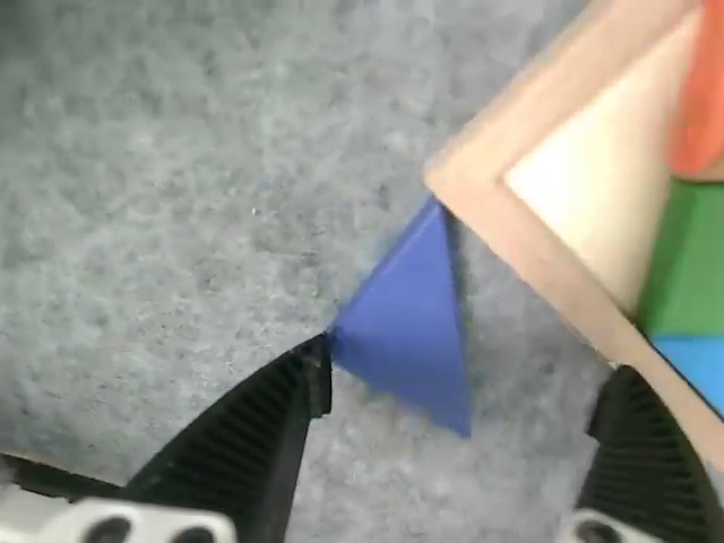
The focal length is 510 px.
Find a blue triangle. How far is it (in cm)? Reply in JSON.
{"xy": [414, 324], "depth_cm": 11.8}
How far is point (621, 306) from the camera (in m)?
0.12
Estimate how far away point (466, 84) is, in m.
0.10
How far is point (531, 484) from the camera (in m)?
0.16
